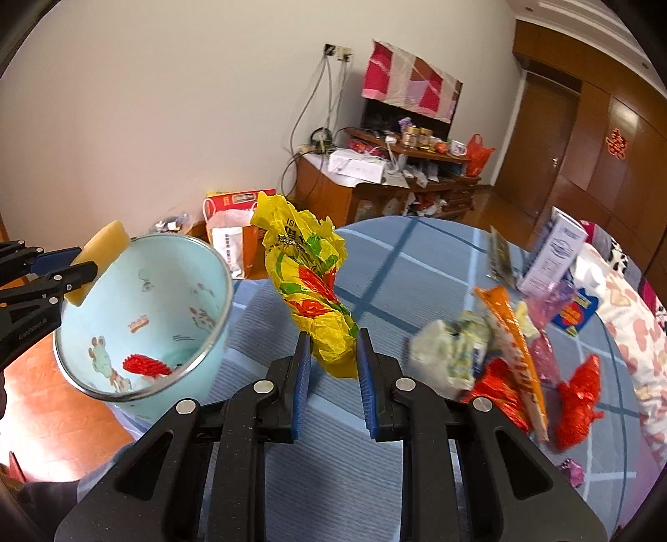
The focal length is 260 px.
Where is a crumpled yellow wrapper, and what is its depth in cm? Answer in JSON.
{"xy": [313, 287], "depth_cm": 13.4}
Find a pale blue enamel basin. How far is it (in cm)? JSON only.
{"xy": [146, 321], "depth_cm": 32.4}
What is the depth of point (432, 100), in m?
1.35
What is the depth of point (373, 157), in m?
1.10
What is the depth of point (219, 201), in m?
1.09
